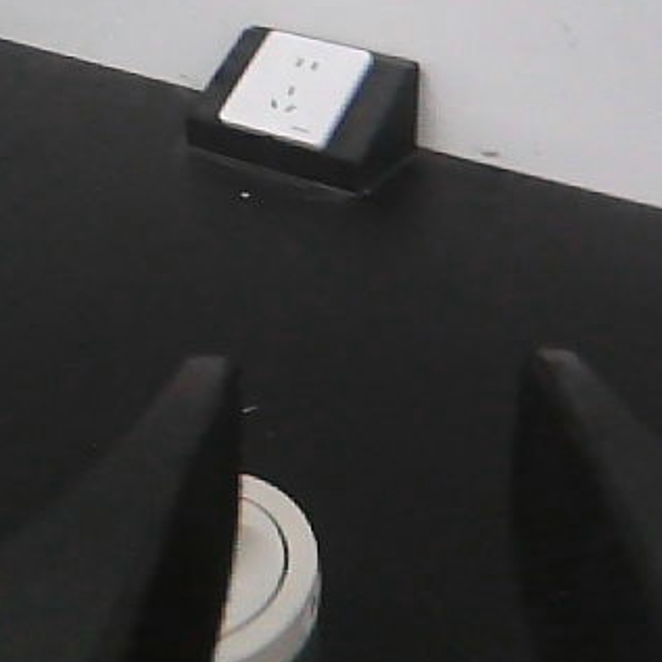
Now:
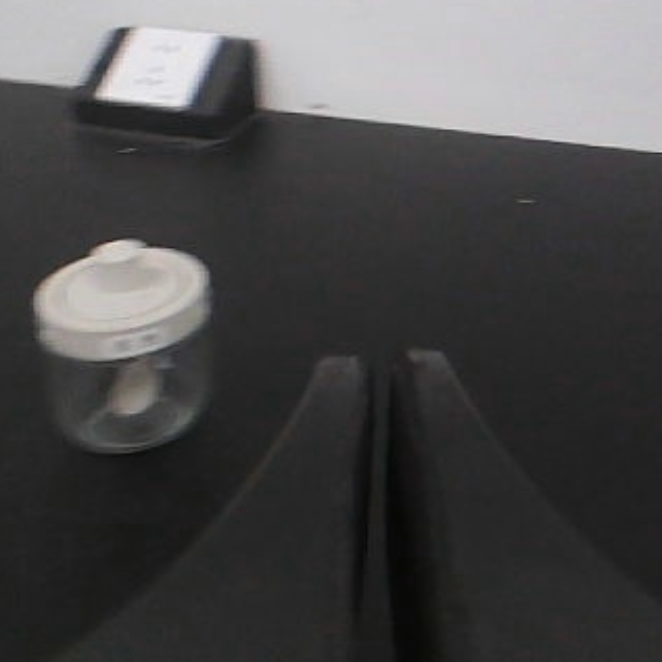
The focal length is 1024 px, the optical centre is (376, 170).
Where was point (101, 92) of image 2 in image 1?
[225, 113]
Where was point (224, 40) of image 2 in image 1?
[376, 63]
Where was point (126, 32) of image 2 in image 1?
[261, 35]
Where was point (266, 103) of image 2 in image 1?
[425, 140]
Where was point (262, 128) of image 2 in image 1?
[416, 178]
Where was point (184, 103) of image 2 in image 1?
[322, 140]
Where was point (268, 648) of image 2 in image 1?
on the gripper
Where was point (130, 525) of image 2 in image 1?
out of view
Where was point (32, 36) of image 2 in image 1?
[151, 23]
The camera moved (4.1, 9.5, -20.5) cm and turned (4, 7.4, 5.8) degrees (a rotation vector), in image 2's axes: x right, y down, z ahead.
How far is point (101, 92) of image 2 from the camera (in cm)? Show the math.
In image 1: (225, 113)
Lens distortion: small
With the camera's turn undone = (225, 113) rotated by (-4, -7.4, -5.8) degrees = (85, 207)
Parallax in y = 207 - 92 = 115 px
Pixels from centre = 207 - 170 = 37 px
Depth = (focal length * move down - pixels from centre * move ahead) / parallax = (1024 * 9.5 - 37 * (-20.5)) / 115 = (9728 - (-758.5)) / 115 = 10486.5 / 115 = 91.2 cm
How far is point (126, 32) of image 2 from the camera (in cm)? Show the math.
In image 1: (261, 35)
Lens distortion: small
With the camera's turn undone = (261, 35) rotated by (-4, -7.4, -5.8) degrees = (116, 124)
Parallax in y = 124 - 32 = 92 px
Pixels from centre = 124 - 170 = -46 px
Depth = (focal length * move down - pixels from centre * move ahead) / parallax = (1024 * 9.5 - (-46) * (-20.5)) / 92 = (9728 - 943) / 92 = 8785 / 92 = 95.5 cm
